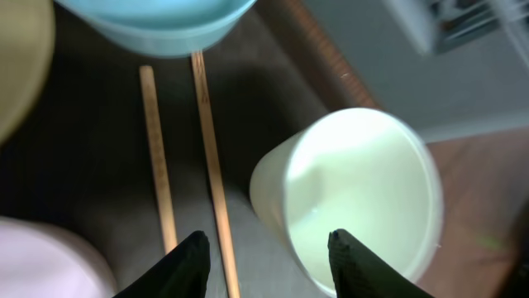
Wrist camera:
Is the yellow plate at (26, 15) further left than the gripper is? (Y/N)

Y.

How much does the wrist need to advance for the fingertips to be even with the yellow plate in cm? Number only.

8.4

Up or down in the image to point at the yellow plate?

up

